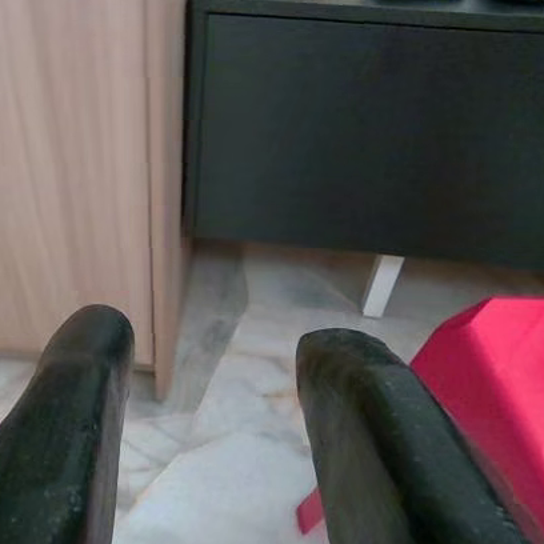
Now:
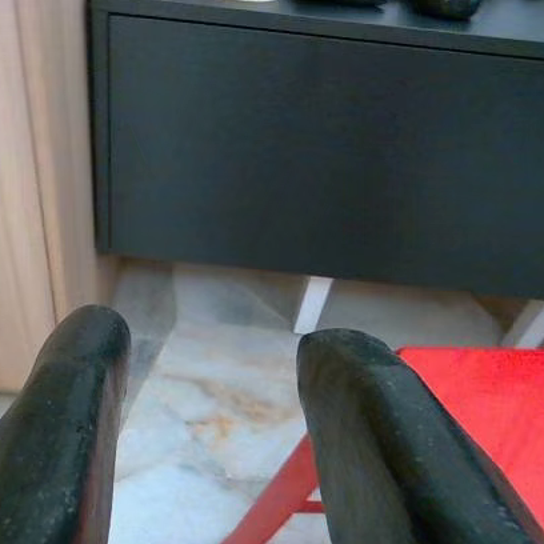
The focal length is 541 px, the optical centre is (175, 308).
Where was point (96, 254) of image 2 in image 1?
[181, 234]
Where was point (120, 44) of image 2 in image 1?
[214, 41]
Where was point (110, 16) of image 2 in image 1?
[207, 15]
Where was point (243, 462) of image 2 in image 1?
hidden
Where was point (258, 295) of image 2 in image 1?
[325, 280]
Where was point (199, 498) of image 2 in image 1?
[277, 462]
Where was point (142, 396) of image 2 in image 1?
[219, 371]
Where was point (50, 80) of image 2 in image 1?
[163, 72]
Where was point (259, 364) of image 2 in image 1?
hidden
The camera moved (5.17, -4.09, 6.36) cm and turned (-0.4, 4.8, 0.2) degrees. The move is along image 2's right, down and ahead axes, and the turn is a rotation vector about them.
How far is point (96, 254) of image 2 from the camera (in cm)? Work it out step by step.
Match in image 1: (181, 234)
Lens distortion: small
With the camera's turn undone = (181, 234) rotated by (0.4, -4.8, -0.2) degrees = (135, 230)
Parallax in x = 135 - 96 = 39 px
Pixels from centre = 135 - 175 = -40 px
Depth = (focal length * move right - pixels from centre * move ahead) / parallax = (541 * 5.17 - (-40) * 6.36) / 39 = (2796.97 - (-254.4)) / 39 = 3051.37 / 39 = 78.2 cm
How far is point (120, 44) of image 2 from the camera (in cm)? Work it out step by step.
Match in image 1: (214, 41)
Lens distortion: small
With the camera's turn undone = (214, 41) rotated by (0.4, -4.8, -0.2) degrees = (168, 37)
Parallax in x = 168 - 120 = 48 px
Pixels from centre = 168 - 175 = -7 px
Depth = (focal length * move right - pixels from centre * move ahead) / parallax = (541 * 5.17 - (-7) * 6.36) / 48 = (2796.97 - (-44.52)) / 48 = 2841.49 / 48 = 59.2 cm
